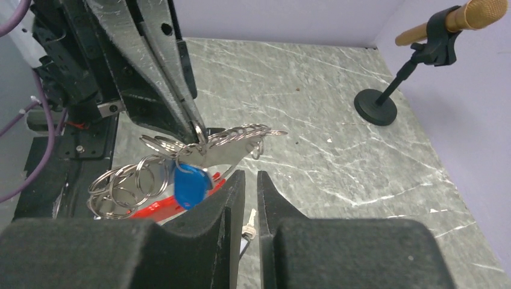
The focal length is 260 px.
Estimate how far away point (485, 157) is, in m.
0.526
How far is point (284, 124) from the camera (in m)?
0.579
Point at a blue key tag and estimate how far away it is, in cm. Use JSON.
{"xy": [192, 180], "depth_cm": 15.0}
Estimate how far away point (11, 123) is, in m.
0.453
